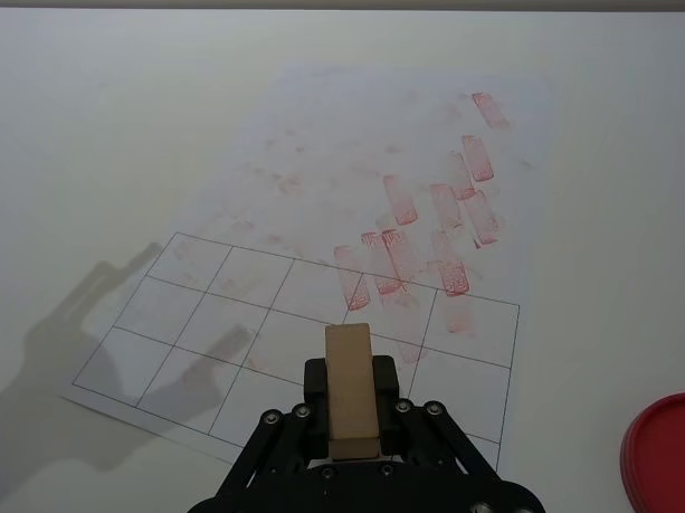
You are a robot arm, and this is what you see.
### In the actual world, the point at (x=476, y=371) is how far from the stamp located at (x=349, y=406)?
That's roughly 6.2 centimetres.

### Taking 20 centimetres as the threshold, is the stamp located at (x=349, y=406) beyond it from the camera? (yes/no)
no

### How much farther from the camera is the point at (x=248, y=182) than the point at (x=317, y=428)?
Something like 11.5 centimetres.

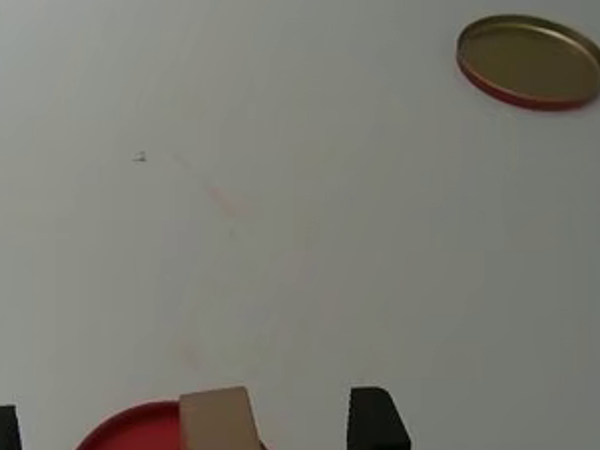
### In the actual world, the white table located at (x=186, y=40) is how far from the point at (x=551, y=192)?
That's roughly 16.7 centimetres.

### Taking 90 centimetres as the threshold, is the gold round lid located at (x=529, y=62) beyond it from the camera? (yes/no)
no

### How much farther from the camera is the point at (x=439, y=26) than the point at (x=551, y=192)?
Something like 5.6 centimetres.

